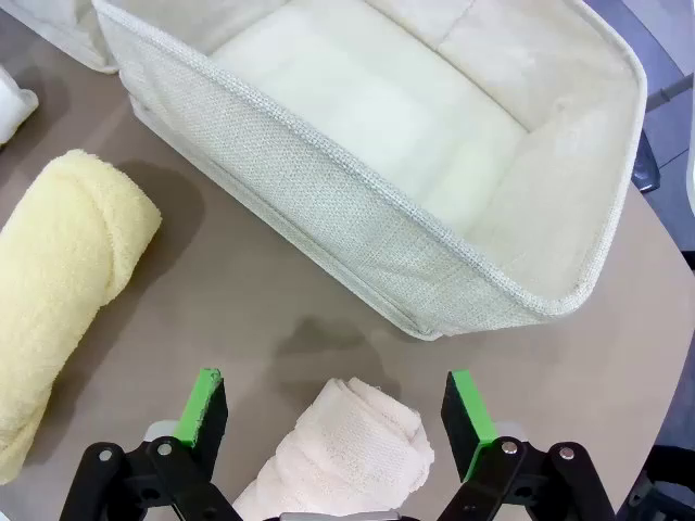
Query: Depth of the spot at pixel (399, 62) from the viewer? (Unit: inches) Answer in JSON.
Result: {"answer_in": 11.1}
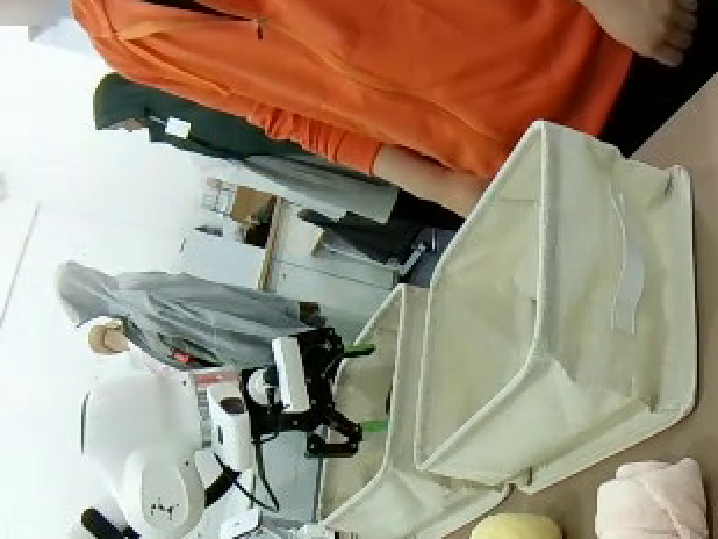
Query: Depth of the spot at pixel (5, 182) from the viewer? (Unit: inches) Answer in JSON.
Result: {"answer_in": 214.1}
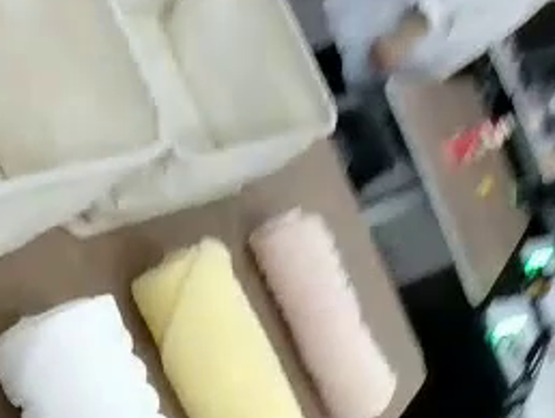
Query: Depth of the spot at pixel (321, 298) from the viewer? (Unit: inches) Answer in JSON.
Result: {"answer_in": 29.0}
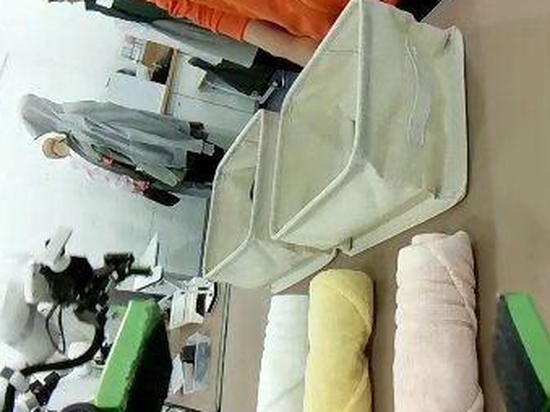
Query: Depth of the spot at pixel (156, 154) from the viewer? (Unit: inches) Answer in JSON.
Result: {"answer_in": 109.9}
